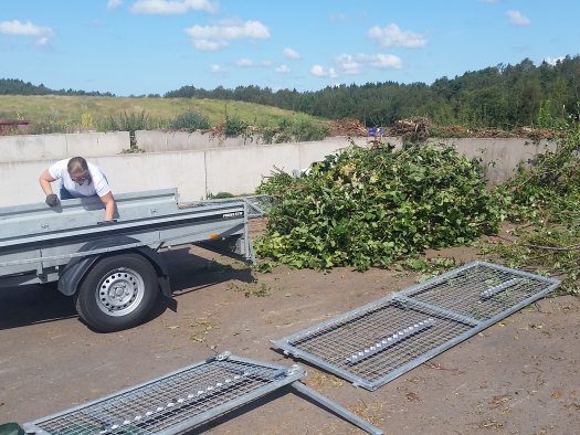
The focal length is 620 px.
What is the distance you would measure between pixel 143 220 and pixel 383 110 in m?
27.5

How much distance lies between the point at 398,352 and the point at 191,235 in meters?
2.63

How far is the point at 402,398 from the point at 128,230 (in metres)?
3.32

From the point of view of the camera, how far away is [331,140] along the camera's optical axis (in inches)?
737

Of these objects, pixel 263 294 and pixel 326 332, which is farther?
pixel 263 294

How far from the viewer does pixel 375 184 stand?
380 inches

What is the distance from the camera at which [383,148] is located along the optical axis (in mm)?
11002

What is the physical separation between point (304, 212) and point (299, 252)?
2.11 ft

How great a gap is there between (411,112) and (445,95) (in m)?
11.5

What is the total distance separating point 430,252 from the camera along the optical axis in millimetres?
9581

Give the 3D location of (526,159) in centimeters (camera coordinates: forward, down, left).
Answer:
(1391, -132, -536)

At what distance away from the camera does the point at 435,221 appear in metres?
9.80

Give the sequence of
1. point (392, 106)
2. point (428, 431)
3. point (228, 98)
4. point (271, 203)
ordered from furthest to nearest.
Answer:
1. point (228, 98)
2. point (392, 106)
3. point (271, 203)
4. point (428, 431)

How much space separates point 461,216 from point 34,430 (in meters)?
7.31

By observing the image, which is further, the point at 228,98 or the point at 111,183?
the point at 228,98

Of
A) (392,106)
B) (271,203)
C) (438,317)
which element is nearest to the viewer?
(438,317)

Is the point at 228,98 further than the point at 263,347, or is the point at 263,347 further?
the point at 228,98

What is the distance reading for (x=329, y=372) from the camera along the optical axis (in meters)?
5.40

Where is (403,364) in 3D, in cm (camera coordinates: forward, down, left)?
(547, 131, -101)

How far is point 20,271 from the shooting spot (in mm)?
5953

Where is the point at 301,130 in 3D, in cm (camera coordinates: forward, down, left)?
(2165, -305, -39)

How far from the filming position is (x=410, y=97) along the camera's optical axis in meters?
34.5

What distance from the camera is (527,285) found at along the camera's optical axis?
757 cm
